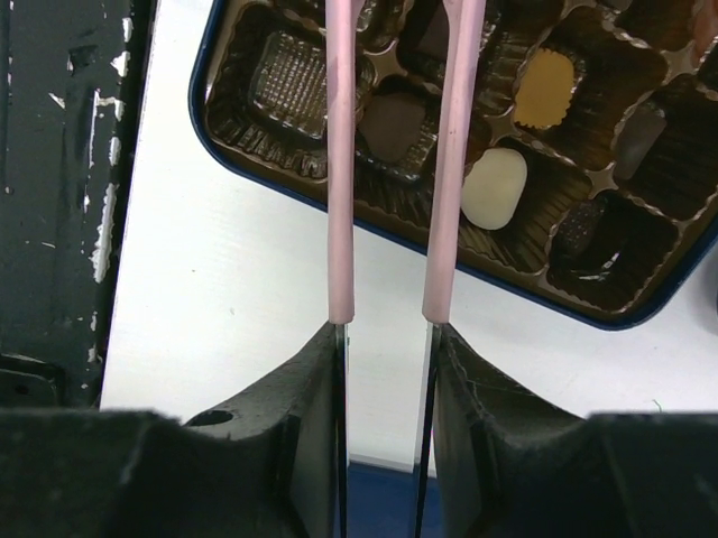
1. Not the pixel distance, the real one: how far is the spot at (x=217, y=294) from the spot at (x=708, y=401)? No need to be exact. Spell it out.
Twenty-nine centimetres
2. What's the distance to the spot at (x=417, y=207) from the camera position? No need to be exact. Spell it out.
Eighteen centimetres
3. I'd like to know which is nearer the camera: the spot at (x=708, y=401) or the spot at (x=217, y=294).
The spot at (x=217, y=294)
